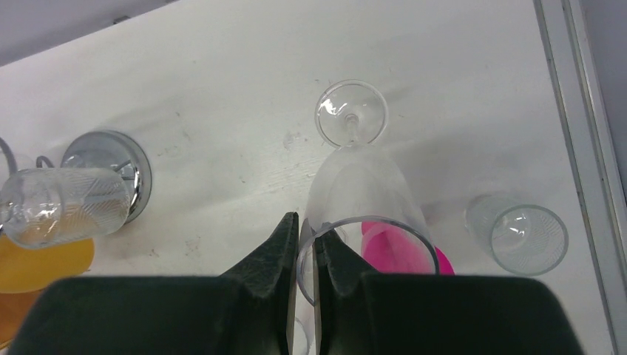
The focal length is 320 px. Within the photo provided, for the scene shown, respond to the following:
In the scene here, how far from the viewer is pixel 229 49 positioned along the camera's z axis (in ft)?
1.47

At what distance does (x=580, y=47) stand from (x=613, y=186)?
0.572 feet

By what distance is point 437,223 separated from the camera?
0.42m

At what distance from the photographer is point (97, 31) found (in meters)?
0.49

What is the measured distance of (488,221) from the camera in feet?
1.02

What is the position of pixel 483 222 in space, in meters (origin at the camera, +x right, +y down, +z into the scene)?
(0.174, 0.046, 0.322)

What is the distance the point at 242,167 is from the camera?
457 millimetres

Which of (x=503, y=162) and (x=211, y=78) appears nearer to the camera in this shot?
(x=503, y=162)

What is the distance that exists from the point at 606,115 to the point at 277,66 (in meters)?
0.42

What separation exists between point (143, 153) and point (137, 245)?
144 millimetres

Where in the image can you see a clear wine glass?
(365, 192)

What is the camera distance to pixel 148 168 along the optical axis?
0.48 m

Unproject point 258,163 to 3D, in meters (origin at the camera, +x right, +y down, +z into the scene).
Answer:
(-0.074, -0.020, 0.453)

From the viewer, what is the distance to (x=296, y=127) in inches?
17.32

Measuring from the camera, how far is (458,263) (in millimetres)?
414

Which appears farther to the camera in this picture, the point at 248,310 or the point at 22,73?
the point at 22,73

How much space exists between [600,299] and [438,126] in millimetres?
288
